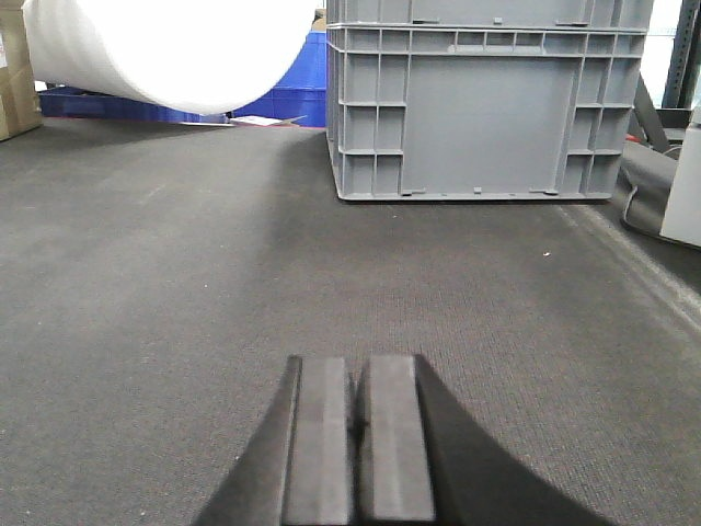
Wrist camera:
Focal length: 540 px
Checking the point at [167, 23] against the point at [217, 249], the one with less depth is the point at [217, 249].
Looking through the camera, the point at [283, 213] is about 72.4 cm away.
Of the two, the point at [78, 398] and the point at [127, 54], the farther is the point at [127, 54].
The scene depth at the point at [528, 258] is 59.5 cm.
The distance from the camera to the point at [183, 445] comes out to 32.3 cm.
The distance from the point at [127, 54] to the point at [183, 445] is 92.1 cm.
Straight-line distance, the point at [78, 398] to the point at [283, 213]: 40.0 cm.
